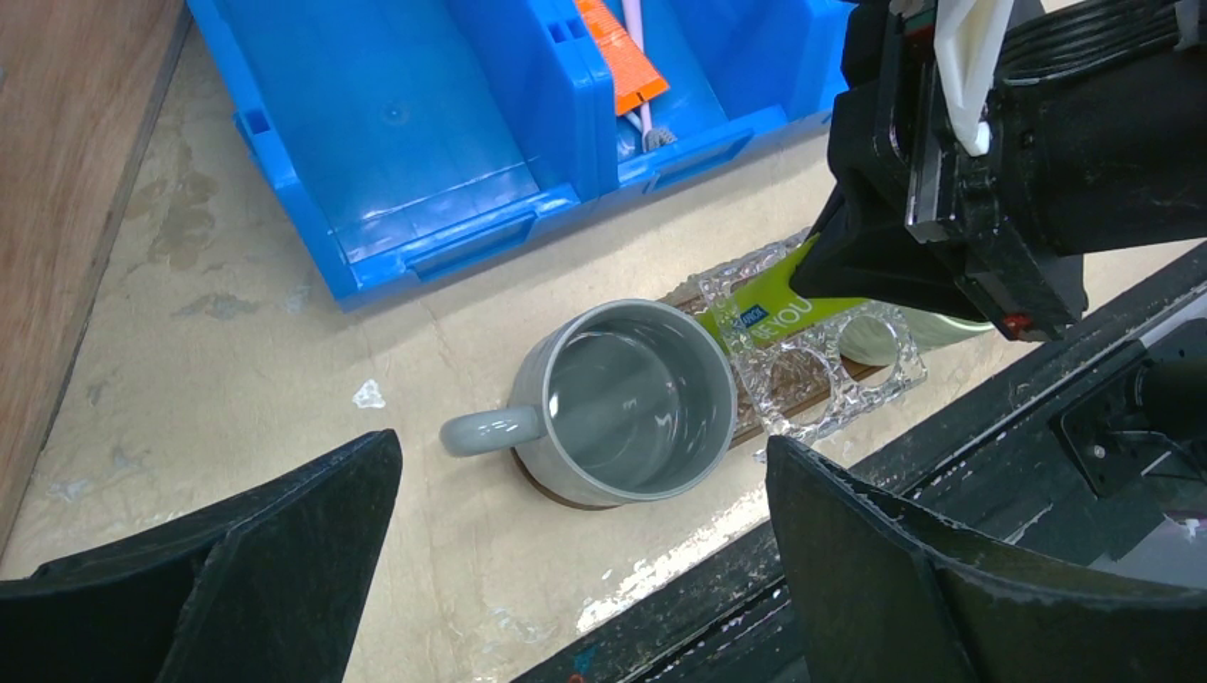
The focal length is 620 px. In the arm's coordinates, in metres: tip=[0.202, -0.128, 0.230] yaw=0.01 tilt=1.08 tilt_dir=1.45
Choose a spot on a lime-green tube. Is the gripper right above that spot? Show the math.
Lime-green tube: at (777, 313)
Spot straight below the gripper: (507, 466)
Offset right in the picture ≈ 0.110 m
Offset up in the picture ≈ 0.067 m
Picture right, in the arm's axes = (cos(yaw), sin(yaw)) = (cos(0.01), sin(0.01)) = (1.000, 0.010)
Picture up, in the arm's axes = (-sin(yaw), cos(yaw)) = (-0.010, 1.000)
Move = offset right × picture right + offset up × picture up = 0.110 × (1.000, 0.010) + 0.067 × (-0.010, 1.000) = (0.109, 0.068) m
Target = tip + move = (0.202, -0.128) + (0.109, 0.068) = (0.311, -0.060) m
Distance to move = √(0.109² + 0.068²) = 0.128 m
Lined up (within 0.02 m)? 0.128 ≥ 0.02, so no
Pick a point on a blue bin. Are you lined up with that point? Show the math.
Blue bin: at (437, 138)
Spot straight below the gripper: (507, 466)
Offset right in the picture ≈ -0.053 m
Offset up in the picture ≈ 0.202 m
Picture right, in the arm's axes = (cos(yaw), sin(yaw)) = (cos(0.01), sin(0.01)) = (1.000, 0.010)
Picture up, in the arm's axes = (-sin(yaw), cos(yaw)) = (-0.010, 1.000)
Move = offset right × picture right + offset up × picture up = -0.053 × (1.000, 0.010) + 0.202 × (-0.010, 1.000) = (-0.055, 0.201) m
Target = tip + move = (0.202, -0.128) + (-0.055, 0.201) = (0.147, 0.073) m
Distance to move = √((-0.055)² + 0.201²) = 0.208 m
Lined up (within 0.02 m)? 0.208 ≥ 0.02, so no
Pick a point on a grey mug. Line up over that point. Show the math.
Grey mug: at (618, 419)
Spot straight below the gripper: (507, 466)
Offset right in the picture ≈ 0.058 m
Offset up in the picture ≈ 0.026 m
Picture right, in the arm's axes = (cos(yaw), sin(yaw)) = (cos(0.01), sin(0.01)) = (1.000, 0.010)
Picture up, in the arm's axes = (-sin(yaw), cos(yaw)) = (-0.010, 1.000)
Move = offset right × picture right + offset up × picture up = 0.058 × (1.000, 0.010) + 0.026 × (-0.010, 1.000) = (0.058, 0.027) m
Target = tip + move = (0.202, -0.128) + (0.058, 0.027) = (0.260, -0.101) m
Distance to move = √(0.058² + 0.027²) = 0.064 m
Lined up before the move (within 0.02 m)? 0.064 ≥ 0.02, so no
